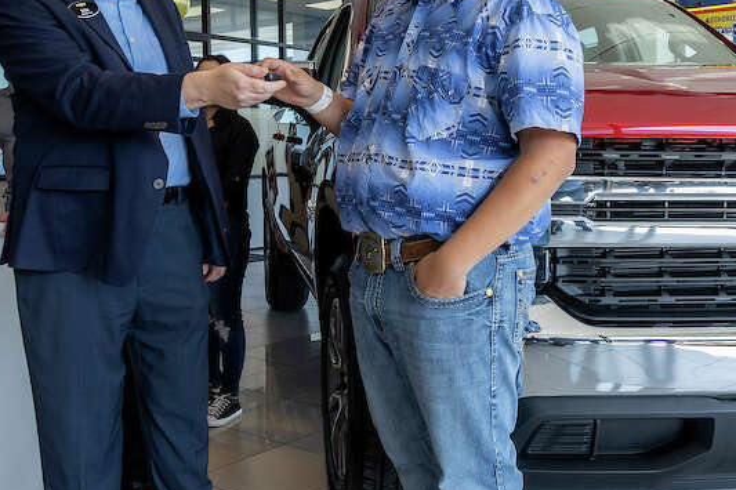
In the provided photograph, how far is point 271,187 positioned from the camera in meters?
4.05

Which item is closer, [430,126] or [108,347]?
[430,126]

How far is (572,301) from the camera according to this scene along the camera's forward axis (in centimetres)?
181

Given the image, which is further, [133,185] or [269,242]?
[269,242]

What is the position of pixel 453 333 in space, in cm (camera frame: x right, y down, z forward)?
(14, 14, 151)

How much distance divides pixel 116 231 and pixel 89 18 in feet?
1.54

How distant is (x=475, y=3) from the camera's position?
4.93 feet

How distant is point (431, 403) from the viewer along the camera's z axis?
1.55m

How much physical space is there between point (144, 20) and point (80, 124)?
0.43m

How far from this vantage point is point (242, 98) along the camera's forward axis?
5.62 ft

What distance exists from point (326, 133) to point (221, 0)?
8.81 m

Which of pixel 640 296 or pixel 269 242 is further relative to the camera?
pixel 269 242

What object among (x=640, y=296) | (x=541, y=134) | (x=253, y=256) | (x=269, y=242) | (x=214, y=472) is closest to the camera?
(x=541, y=134)

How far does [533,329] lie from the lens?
1.75 metres

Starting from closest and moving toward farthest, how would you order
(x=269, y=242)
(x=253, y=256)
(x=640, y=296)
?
1. (x=640, y=296)
2. (x=269, y=242)
3. (x=253, y=256)

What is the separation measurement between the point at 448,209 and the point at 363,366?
1.27ft

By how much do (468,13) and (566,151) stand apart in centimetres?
30

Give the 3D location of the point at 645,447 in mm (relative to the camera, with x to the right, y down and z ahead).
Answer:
(564, 409, 1844)

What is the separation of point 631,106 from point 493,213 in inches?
23.7

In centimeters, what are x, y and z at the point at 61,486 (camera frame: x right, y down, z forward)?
(-67, 53, 205)

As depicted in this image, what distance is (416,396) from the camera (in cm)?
160

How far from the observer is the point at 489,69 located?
1.48 metres

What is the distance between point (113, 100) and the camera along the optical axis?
5.87 feet
